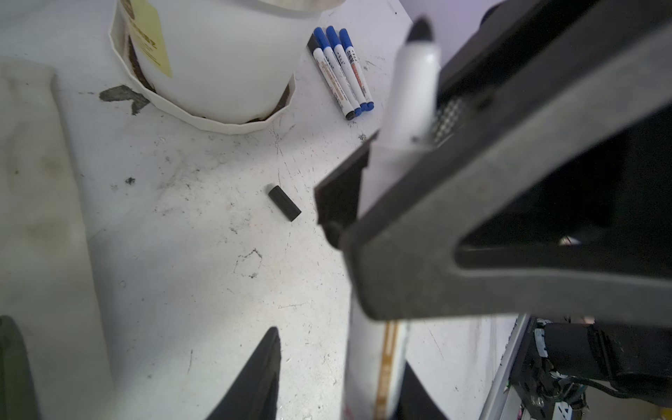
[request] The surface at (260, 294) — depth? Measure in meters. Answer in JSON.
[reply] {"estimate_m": 0.199}
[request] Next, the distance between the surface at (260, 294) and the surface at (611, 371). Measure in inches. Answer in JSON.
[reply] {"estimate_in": 16.3}
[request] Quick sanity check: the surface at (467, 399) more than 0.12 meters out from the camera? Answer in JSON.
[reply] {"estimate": true}
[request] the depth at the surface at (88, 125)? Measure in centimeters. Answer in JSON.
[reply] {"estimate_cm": 18.1}
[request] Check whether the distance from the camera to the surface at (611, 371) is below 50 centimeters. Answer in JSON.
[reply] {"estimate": true}
